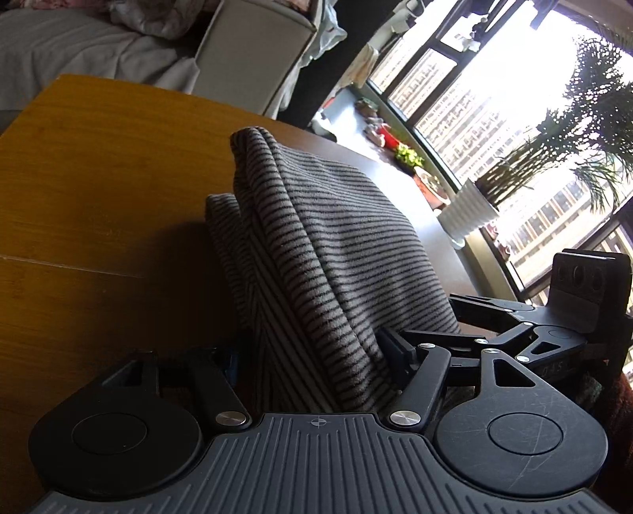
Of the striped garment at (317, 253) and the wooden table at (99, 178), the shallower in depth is the striped garment.
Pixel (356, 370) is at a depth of 11.0 cm.
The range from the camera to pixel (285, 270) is 11.7 cm.
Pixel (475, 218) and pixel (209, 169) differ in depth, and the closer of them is pixel (209, 169).
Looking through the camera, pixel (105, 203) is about 16.4 cm away.
